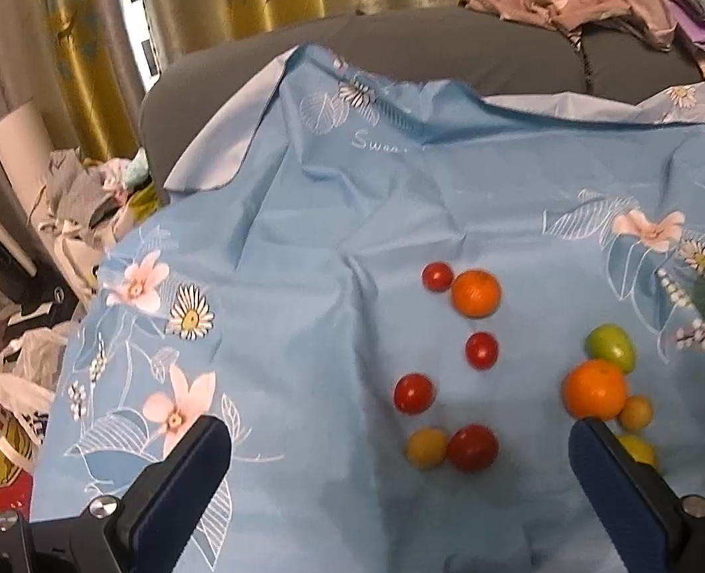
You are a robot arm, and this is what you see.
Input: How long would a straight line from the green fruit located at (610, 345) to the blue flowered cloth located at (336, 216) be? Roughly is fine.
Output: Approx. 0.32 m.
Input: Pick the farther one: the surface at (678, 366) or the surface at (390, 257).
Output: The surface at (390, 257).
Input: Find the distance between the green fruit located at (610, 345) and the camera. Roughly is fine.
Output: Approx. 0.25 m.
Input: Tell me how far into the scene the blue flowered cloth located at (336, 216) sits, measured from the camera. Roughly is fine.
Output: Approx. 0.47 m.
Input: Is the distance from the camera to the surface at (609, 125) smaller than the distance from the camera to the surface at (480, 524)?
Output: No.
Input: How far away does the surface at (155, 385) sit from the point where this was shot? Roughly is fine.
Output: Approx. 0.33 m.
